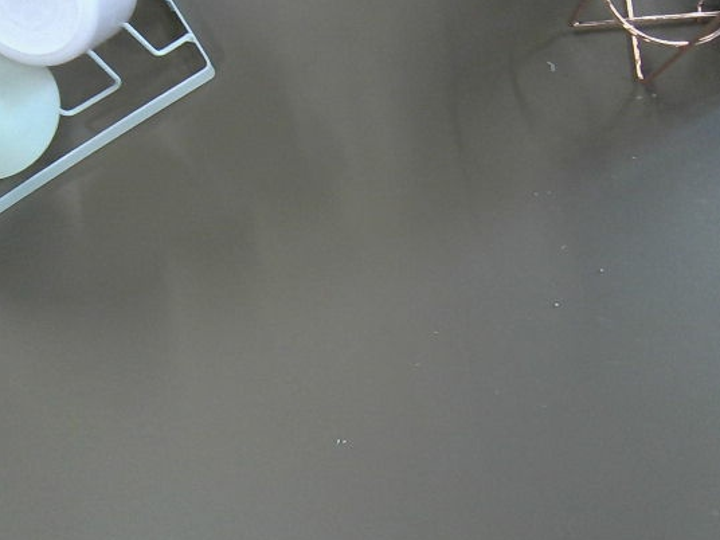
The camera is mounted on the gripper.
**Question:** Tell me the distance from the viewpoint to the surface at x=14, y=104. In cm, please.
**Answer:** Around 30.5 centimeters.

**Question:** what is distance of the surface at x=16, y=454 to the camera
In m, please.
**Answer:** Around 0.398 meters.

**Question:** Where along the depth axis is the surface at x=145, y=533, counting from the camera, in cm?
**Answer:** Around 39.3 centimeters.

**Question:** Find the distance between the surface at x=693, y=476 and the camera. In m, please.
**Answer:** Around 0.391 meters.

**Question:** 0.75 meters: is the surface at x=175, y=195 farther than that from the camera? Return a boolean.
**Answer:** False

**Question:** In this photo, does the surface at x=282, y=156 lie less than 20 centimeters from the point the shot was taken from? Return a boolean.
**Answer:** False

